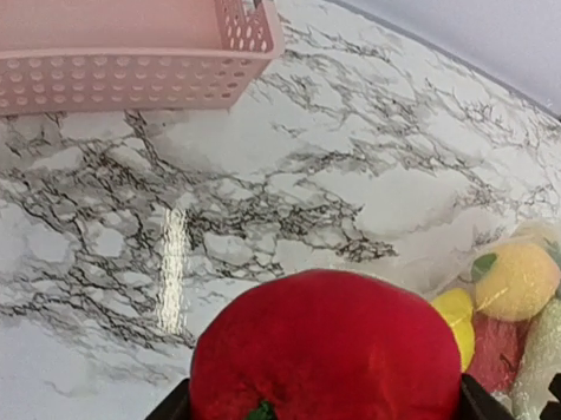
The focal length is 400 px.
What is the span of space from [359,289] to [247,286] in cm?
22.3

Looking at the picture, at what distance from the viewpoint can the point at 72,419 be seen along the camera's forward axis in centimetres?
21.5

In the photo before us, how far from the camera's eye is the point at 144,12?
0.337 m

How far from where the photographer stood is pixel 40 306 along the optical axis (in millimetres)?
232

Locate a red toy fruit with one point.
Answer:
[327, 367]

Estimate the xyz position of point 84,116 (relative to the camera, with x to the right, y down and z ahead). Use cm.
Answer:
(-15.7, -7.2, 28.6)

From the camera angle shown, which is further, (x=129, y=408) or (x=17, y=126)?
(x=17, y=126)

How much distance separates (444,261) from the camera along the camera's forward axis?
0.393m

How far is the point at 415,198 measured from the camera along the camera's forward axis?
0.405 metres

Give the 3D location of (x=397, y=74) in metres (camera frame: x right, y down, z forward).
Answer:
(0.145, -0.170, 0.467)

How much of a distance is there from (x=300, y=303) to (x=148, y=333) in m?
0.210

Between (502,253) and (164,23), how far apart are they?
0.369 metres

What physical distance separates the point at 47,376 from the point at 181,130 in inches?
8.41

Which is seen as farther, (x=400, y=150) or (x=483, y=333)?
(x=400, y=150)

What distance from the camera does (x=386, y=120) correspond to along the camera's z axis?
426 mm

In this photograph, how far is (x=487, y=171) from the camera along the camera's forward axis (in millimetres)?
481

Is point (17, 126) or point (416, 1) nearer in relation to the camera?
point (17, 126)

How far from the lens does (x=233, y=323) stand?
0.277 feet
